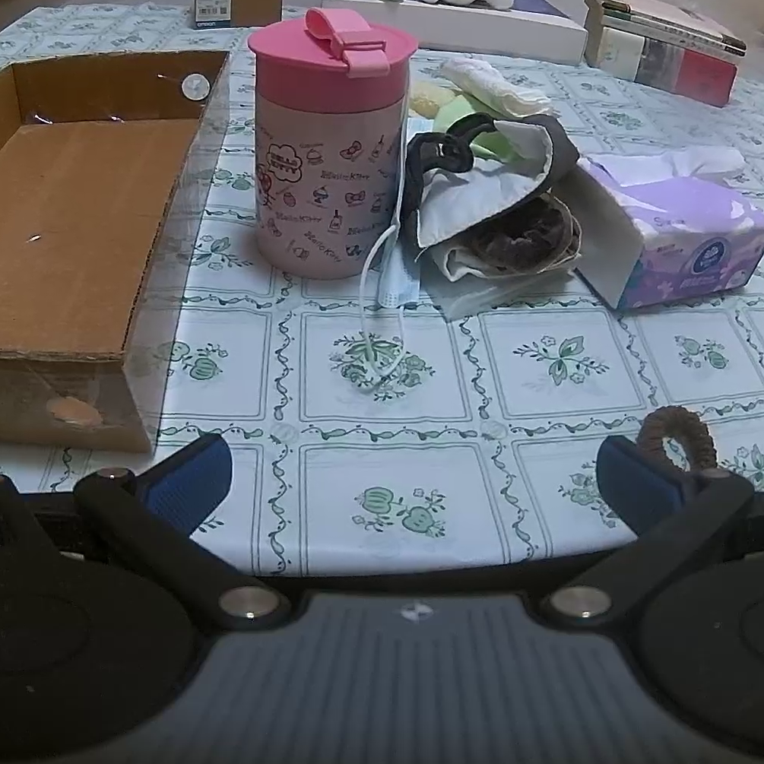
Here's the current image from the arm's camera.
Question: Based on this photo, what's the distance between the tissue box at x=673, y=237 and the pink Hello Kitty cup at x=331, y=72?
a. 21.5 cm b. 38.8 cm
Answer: a.

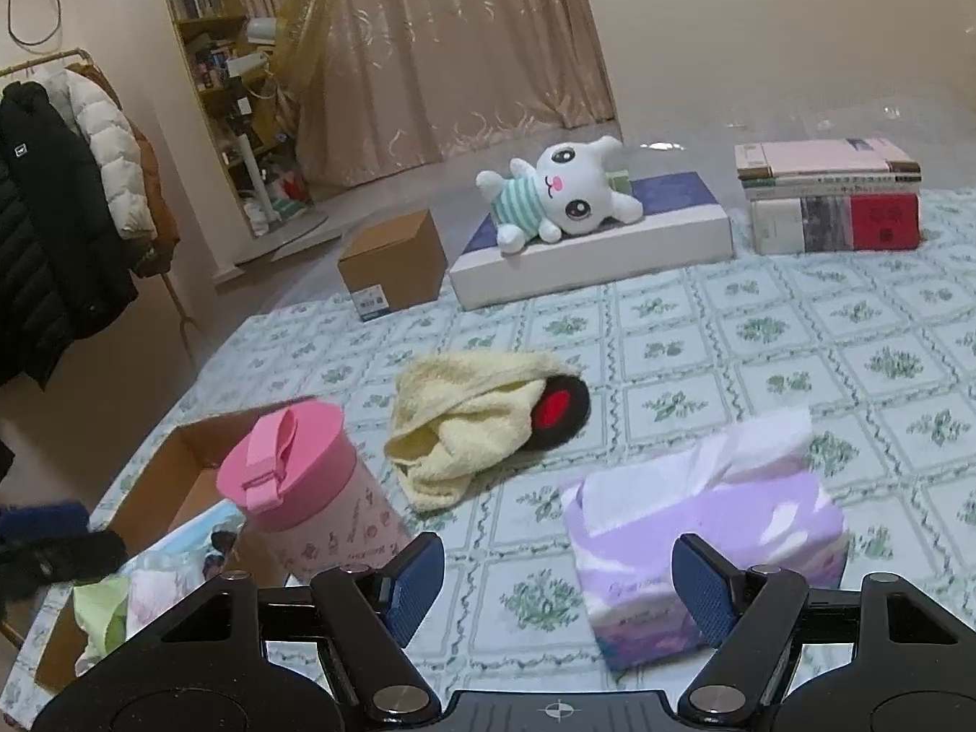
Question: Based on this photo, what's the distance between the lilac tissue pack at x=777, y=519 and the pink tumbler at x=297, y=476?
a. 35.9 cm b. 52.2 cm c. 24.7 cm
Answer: c.

